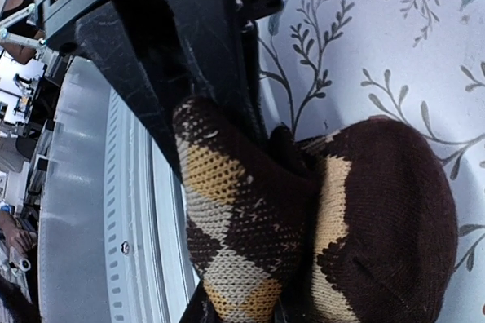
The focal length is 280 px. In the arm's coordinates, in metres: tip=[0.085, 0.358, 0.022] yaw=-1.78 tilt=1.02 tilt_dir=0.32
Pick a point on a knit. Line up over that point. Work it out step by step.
Knit: pixel (249, 201)
Where the gripper would land: (272, 279)
Error right in the picture ≈ 0.023 m, after correcting for the viewing angle (in raw pixels, the point is left of the landing spot)
Error up in the picture ≈ 0.026 m
Picture right, in the arm's axes = (cos(yaw), sin(yaw)) = (cos(-1.78), sin(-1.78)) = (-0.208, -0.978)
Picture up, in the arm's axes = (-sin(yaw), cos(yaw)) = (0.978, -0.208)
Move = error right × picture right + error up × picture up = 0.023 × (-0.208, -0.978) + 0.026 × (0.978, -0.208) = (0.021, -0.028) m
Target = tip + move = (0.085, 0.358) + (0.021, -0.028) = (0.106, 0.330) m
Length of the move = √(0.021² + (-0.028)²) = 0.035 m
Lined up before moving (within 0.02 m)? 0.035 ≥ 0.02, so no
